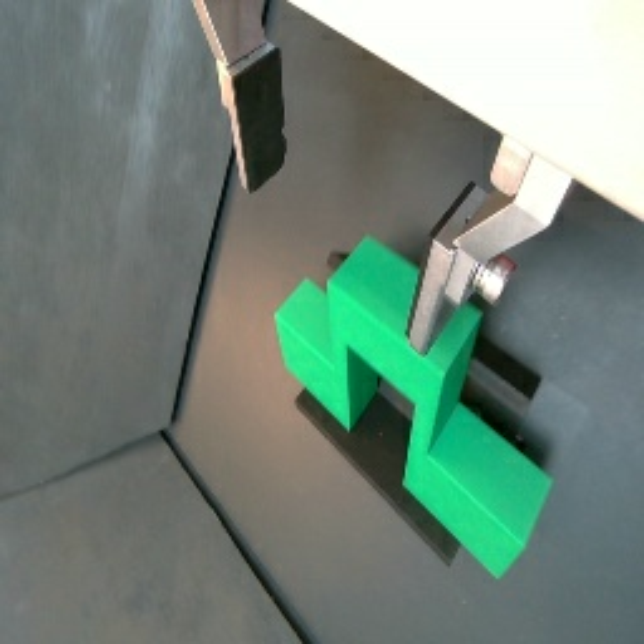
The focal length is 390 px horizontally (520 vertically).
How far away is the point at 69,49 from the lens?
0.992 feet

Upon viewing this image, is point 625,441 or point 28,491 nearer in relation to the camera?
point 625,441

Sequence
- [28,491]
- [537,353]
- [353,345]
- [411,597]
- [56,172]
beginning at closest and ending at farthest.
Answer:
[353,345] → [537,353] → [411,597] → [56,172] → [28,491]

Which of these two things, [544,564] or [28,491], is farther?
[28,491]

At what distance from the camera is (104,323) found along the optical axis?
369 millimetres

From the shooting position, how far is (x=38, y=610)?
358mm

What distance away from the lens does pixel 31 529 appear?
39.4cm

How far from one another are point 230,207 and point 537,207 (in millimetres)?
293

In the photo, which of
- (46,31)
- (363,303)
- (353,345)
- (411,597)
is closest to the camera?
(363,303)

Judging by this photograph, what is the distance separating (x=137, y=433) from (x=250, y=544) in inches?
5.87

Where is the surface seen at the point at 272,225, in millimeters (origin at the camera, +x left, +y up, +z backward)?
(34, 59, -320)

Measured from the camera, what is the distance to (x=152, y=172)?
33.3 centimetres

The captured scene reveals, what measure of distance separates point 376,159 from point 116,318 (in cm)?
26.3

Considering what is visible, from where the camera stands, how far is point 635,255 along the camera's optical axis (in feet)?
0.618

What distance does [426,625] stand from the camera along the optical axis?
0.262 m

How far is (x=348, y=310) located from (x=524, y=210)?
0.316ft

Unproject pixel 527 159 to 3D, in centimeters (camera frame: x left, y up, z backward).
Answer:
(-4.8, 2.8, -8.8)

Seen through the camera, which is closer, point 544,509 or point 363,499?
point 544,509

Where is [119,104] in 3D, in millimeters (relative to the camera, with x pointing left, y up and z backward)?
(159, 132, -316)

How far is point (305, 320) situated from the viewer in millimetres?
242

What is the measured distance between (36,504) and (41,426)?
6.6 cm

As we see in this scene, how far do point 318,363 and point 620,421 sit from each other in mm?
158

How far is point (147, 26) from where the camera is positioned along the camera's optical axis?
0.990 feet
